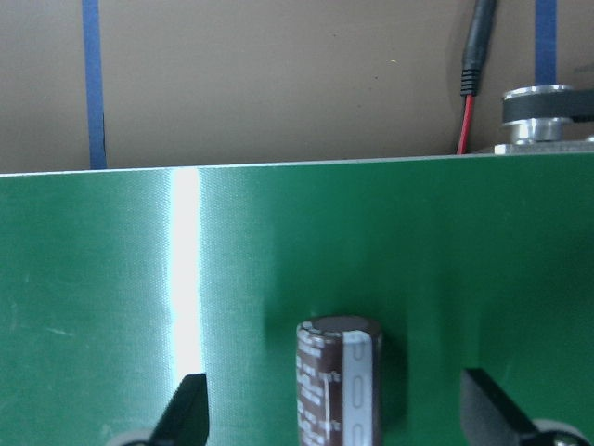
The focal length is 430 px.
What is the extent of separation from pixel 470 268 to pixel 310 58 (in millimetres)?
137

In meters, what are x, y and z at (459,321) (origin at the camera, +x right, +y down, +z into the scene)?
(0.060, 0.039, 0.164)

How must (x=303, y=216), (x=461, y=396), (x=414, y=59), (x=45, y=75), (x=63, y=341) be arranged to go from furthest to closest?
(x=45, y=75) → (x=414, y=59) → (x=63, y=341) → (x=303, y=216) → (x=461, y=396)

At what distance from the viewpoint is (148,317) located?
0.602 feet

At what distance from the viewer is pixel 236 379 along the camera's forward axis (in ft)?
0.588

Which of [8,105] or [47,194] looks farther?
[8,105]

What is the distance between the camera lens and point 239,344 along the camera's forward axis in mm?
178

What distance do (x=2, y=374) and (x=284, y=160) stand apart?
0.170 metres

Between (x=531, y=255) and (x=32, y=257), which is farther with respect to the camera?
(x=32, y=257)

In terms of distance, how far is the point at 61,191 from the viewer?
7.26 inches

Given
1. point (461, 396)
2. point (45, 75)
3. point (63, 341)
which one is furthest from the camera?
point (45, 75)

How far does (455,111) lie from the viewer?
0.719 ft

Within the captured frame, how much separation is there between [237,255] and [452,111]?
0.434ft

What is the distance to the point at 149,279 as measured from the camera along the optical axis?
18.2 cm

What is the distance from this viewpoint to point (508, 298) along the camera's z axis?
0.161 metres

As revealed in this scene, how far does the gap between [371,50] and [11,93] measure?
215 millimetres

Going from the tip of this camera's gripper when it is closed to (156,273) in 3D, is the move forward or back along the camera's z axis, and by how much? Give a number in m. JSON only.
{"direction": "forward", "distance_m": 0.022}

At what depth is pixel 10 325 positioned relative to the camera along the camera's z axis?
193 millimetres

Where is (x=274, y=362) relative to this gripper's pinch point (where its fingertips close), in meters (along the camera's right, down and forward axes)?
(-0.022, -0.001, 0.017)

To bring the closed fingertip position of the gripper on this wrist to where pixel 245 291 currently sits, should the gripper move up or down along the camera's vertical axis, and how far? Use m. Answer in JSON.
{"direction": "up", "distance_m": 0.031}

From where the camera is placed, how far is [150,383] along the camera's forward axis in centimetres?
18.5

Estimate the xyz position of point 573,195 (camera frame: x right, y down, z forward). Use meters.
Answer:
(0.097, -0.009, 0.154)

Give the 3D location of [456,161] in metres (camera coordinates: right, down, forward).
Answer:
(0.057, -0.022, 0.159)

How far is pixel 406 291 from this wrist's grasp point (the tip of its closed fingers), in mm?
44

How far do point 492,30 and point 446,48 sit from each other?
0.92 inches

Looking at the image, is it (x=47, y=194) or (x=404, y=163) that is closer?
(x=404, y=163)

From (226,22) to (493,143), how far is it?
0.155 metres
